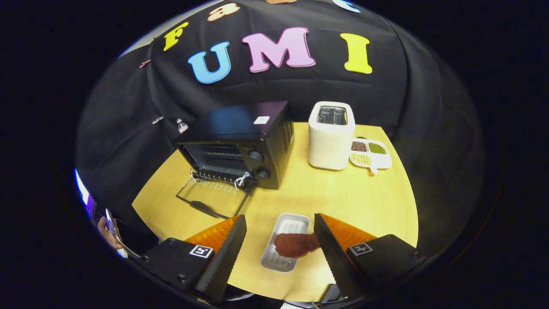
From where the picture was taken, the divided dish at (x=371, y=153) is about 0.404 meters away.
Depth-wise, of the white toaster at (x=330, y=137) and the oven at (x=240, y=146), the nearer is the oven.
Checking the desk at (x=356, y=197) against the white tray at (x=292, y=224), the one with less depth is the white tray.
The estimated depth of the point at (x=215, y=189) from the camera is 0.429 meters.
The point at (x=294, y=70) is at a depth of 0.576 meters.
The point at (x=179, y=199) appears at a camera distance of 0.408 meters.
A straight line from the white toaster at (x=330, y=137) to the desk at (x=356, y=197) would be 0.195 meters long.
Relative to the camera, the point at (x=202, y=86) sits at a depth of 0.718 meters.
